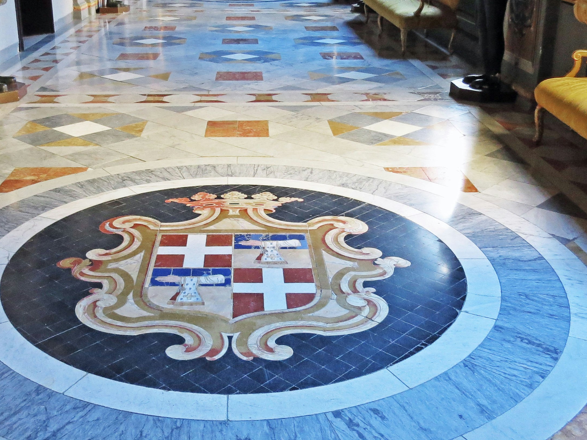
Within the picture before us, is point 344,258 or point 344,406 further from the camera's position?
point 344,258

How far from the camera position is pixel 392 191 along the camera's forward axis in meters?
3.83

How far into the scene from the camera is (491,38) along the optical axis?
5.70 meters

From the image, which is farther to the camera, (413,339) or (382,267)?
(382,267)

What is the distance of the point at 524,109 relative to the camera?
18.4 feet

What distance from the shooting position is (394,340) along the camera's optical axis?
8.25 feet

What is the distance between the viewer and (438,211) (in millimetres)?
3617

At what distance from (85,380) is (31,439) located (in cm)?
28

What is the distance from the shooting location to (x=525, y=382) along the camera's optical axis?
233cm

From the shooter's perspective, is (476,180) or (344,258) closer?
(344,258)

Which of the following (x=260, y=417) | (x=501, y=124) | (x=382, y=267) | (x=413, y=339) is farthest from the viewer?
(x=501, y=124)

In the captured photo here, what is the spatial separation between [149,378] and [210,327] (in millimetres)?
336

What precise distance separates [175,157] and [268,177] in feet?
2.19

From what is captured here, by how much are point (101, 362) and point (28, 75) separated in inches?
193

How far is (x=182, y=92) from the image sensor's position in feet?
19.4

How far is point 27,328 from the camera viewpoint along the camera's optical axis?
249 cm

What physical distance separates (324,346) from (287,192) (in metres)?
1.43

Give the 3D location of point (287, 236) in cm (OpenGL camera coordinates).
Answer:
(-3, -7, -324)

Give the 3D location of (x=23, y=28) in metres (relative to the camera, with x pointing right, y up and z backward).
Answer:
(-3.30, 2.34, -8.39)

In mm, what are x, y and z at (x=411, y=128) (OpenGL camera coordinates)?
(808, 633, -4989)

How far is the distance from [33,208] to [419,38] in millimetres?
6413

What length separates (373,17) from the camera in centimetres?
1040

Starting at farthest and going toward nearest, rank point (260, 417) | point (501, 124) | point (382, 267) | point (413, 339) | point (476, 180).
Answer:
point (501, 124), point (476, 180), point (382, 267), point (413, 339), point (260, 417)
